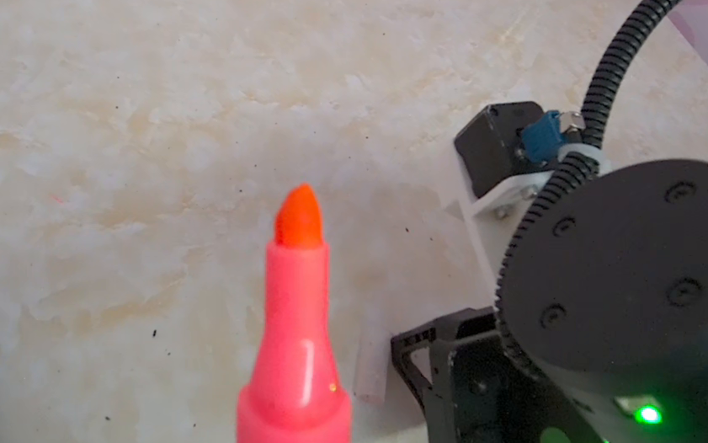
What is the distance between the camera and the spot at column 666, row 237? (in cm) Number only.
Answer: 13.2
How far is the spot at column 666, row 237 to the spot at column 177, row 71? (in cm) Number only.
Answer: 31.3
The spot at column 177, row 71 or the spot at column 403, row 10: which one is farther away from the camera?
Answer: spot at column 403, row 10
